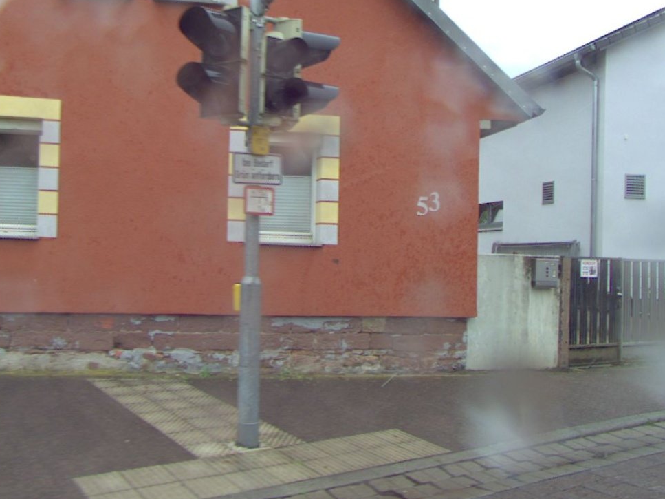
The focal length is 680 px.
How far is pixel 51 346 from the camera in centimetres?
675

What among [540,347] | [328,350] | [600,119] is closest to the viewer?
[328,350]

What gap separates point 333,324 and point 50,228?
3.25 m

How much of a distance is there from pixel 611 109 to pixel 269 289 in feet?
35.5

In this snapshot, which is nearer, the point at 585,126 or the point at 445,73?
the point at 445,73

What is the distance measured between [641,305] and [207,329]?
6326 mm

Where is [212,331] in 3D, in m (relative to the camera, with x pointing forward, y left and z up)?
(7.27, 1.31, -0.86)

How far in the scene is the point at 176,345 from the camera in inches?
280

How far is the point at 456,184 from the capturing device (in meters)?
8.09

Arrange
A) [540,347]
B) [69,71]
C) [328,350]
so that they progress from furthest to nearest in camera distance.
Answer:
[540,347] > [328,350] > [69,71]

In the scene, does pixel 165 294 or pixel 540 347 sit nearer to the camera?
pixel 165 294

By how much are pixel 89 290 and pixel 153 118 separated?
6.17 ft

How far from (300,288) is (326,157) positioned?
4.73 feet

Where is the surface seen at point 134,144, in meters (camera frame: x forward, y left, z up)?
(6.97, 2.10, 1.08)

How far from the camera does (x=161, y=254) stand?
7.05 metres

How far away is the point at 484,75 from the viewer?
317 inches

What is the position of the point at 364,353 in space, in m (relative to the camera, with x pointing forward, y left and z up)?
(7.79, -0.33, -1.12)

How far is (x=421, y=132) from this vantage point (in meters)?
7.93

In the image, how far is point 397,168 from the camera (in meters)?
7.82

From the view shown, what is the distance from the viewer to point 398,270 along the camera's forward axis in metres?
7.90

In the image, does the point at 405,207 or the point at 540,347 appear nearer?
the point at 405,207

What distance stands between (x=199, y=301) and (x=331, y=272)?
1505 mm

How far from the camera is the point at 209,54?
15.6 feet
